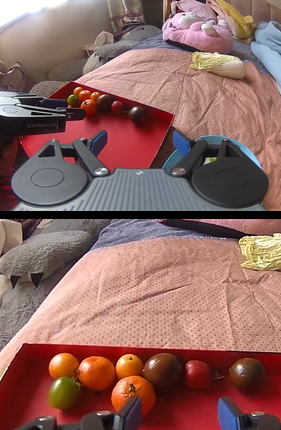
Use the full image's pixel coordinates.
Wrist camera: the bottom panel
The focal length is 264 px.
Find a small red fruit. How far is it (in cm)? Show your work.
Position in the image: (198, 374)
Opposite edges: (184, 374), (213, 374)
Apparent size = 213 - 184 = 29 px
Actual size ≈ 3.0 cm
Distance from the camera = focal length × actual size / apparent size = 264 × 3.0 / 29 = 27.3 cm
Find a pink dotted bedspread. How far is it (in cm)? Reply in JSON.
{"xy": [193, 297], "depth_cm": 40.3}
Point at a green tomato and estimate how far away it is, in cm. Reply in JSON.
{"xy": [63, 392], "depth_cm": 22.8}
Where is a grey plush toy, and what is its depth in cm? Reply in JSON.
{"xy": [10, 294], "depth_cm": 68.4}
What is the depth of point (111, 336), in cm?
32.6
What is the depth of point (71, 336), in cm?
32.2
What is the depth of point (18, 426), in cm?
21.7
